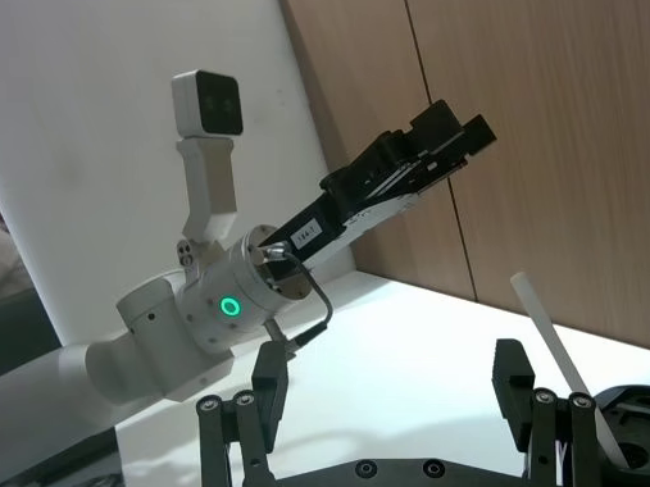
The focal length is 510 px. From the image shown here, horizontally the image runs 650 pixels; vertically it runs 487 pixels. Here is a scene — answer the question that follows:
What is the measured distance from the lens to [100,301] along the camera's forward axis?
831 millimetres

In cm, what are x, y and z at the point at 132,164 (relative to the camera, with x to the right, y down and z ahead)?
(-30.8, -12.7, 83.1)

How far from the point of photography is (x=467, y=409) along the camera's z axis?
19.79 inches

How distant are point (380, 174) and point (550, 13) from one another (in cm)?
34.5

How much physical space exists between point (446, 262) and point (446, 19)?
349 millimetres

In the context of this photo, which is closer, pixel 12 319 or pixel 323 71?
pixel 323 71

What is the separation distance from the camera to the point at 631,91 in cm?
41.9

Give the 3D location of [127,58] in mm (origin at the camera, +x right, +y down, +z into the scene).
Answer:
(-310, -292, 811)

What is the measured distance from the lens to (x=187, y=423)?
0.651m

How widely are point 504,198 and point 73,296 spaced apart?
0.661m

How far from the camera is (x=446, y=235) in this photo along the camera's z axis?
0.742 metres

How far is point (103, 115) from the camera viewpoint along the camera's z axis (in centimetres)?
80.3

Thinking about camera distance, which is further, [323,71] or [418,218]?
[323,71]

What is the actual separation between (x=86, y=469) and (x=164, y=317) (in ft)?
5.914

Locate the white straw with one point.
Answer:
(554, 335)

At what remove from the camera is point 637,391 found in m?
0.290

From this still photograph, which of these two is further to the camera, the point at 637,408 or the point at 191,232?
the point at 191,232

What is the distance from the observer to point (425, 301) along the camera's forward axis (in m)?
0.770
